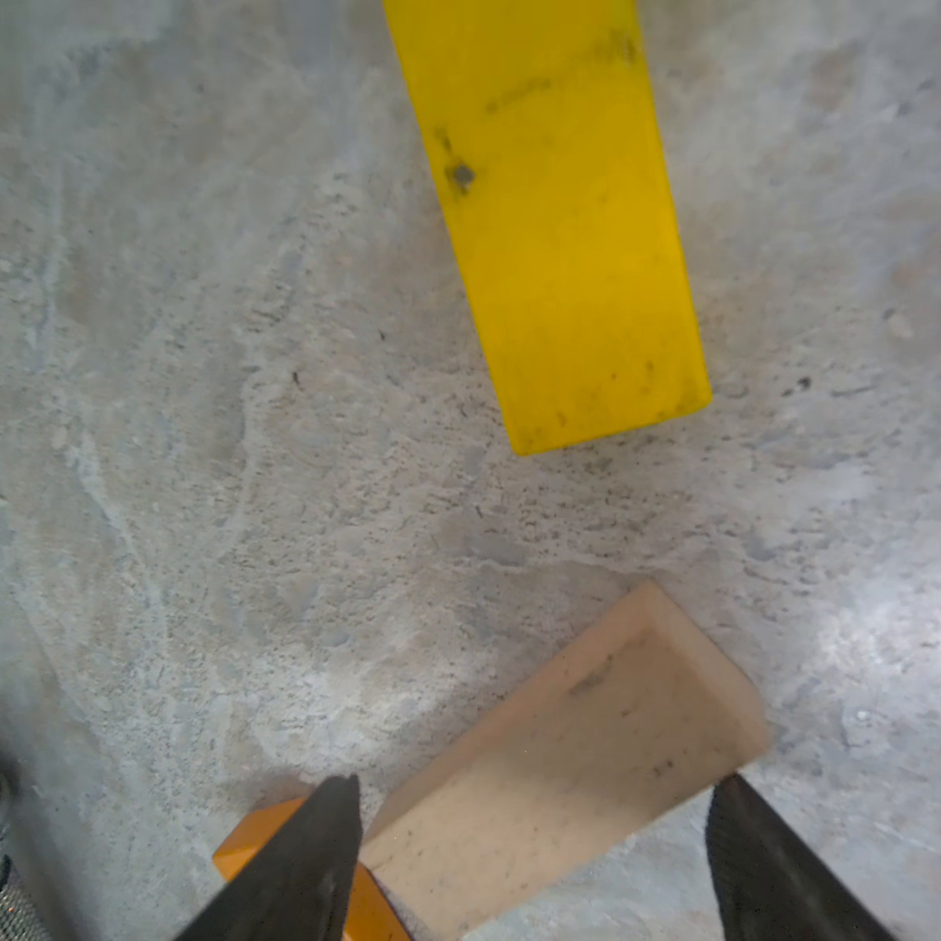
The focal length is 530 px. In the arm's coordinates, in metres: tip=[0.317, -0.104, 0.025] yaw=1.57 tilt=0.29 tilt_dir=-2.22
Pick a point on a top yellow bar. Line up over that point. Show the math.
Top yellow bar: pixel (527, 80)
Spot straight below the gripper: (534, 792)
Gap right in the image ≈ 0.000 m
Gap up in the image ≈ 0.102 m
Image right, in the arm's axes = (cos(yaw), sin(yaw)) = (cos(1.57), sin(1.57)) = (0.001, 1.000)
Image up, in the arm's axes = (-sin(yaw), cos(yaw)) = (-1.000, 0.001)
Move = gap right × image right + gap up × image up = 0.000 × (0.001, 1.000) + 0.102 × (-1.000, 0.001) = (-0.102, 0.000) m
Goal = tip + move = (0.317, -0.104) + (-0.102, 0.000) = (0.215, -0.104) m
Distance to move = √((-0.102)² + 0.000²) = 0.102 m
Lined up to begin with (within 0.02 m)? 0.102 ≥ 0.02, so no
